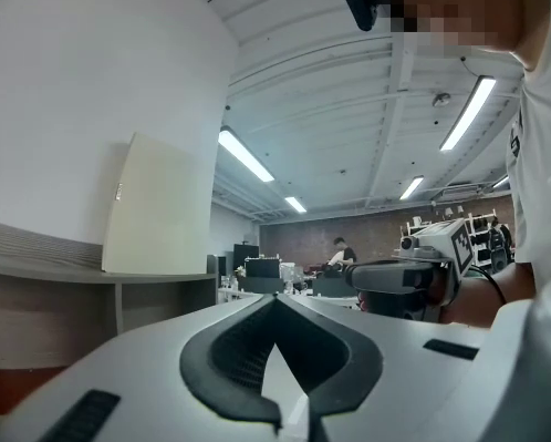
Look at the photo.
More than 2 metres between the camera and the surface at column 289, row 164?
yes
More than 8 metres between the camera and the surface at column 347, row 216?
no
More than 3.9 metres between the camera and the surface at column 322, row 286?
no
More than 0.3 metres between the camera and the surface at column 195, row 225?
yes
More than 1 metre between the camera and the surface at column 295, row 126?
yes
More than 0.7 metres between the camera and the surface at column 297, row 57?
yes
